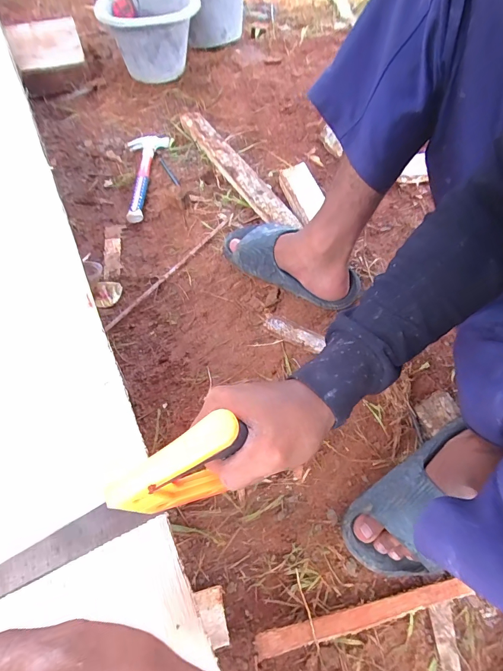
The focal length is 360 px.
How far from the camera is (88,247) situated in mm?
759

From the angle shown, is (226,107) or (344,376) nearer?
(344,376)

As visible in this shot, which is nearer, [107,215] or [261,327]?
[261,327]

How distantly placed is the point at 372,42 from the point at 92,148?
2.365ft

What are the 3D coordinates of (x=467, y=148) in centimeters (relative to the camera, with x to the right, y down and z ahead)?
(23.9, -20.8, 42.5)

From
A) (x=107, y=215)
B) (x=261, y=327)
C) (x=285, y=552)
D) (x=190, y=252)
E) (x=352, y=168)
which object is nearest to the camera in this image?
(x=285, y=552)

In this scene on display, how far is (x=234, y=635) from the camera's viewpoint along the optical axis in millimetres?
412

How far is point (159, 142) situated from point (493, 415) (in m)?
0.924

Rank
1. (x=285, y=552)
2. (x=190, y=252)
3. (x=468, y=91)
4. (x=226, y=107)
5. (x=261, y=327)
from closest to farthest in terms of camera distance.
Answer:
(x=468, y=91), (x=285, y=552), (x=261, y=327), (x=190, y=252), (x=226, y=107)

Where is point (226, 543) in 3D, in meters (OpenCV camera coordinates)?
(-0.033, 0.266, 0.455)

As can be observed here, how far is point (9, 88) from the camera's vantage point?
0.733 meters

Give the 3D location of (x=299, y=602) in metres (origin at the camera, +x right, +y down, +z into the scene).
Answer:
(0.057, 0.320, 0.428)

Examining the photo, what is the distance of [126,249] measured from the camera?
0.756 meters

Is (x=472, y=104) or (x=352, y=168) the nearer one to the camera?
(x=472, y=104)

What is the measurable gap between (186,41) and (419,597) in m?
1.363

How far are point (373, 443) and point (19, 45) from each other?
1.349 metres

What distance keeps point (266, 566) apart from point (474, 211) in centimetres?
44.3

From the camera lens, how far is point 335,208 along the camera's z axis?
0.546 m

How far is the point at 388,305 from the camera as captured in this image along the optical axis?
29.9 centimetres

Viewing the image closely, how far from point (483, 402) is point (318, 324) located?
0.318 meters

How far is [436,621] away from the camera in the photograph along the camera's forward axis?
43.2cm

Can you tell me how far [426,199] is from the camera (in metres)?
0.759

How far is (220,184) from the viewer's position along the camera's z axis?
33.38 inches
